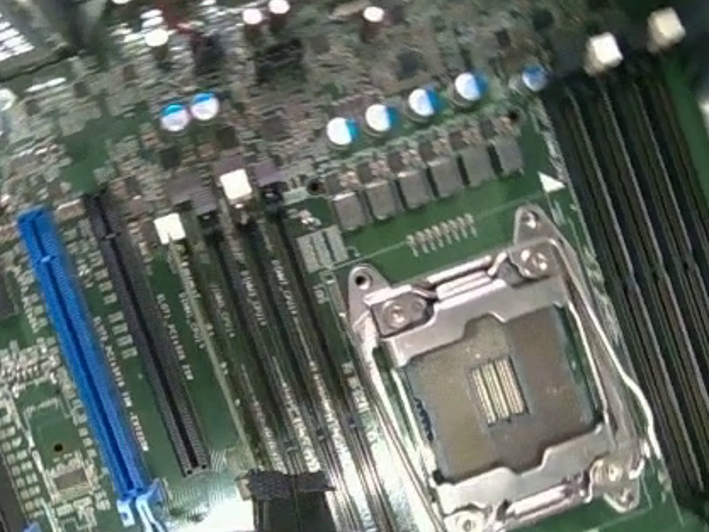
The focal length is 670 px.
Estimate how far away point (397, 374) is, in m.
0.20
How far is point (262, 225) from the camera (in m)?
0.21
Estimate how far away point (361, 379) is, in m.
0.21
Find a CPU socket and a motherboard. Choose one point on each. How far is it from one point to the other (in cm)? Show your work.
CPU socket: at (492, 366), depth ≈ 21.1 cm
Motherboard: at (368, 213), depth ≈ 20.8 cm
Difference across the image ≈ 6.2 cm
Depth difference = 21.1 − 20.8 = 0.3 cm
Total distance = √(difference across the image² + depth difference²) = √(6.2² + 0.3²) = 6.2 cm
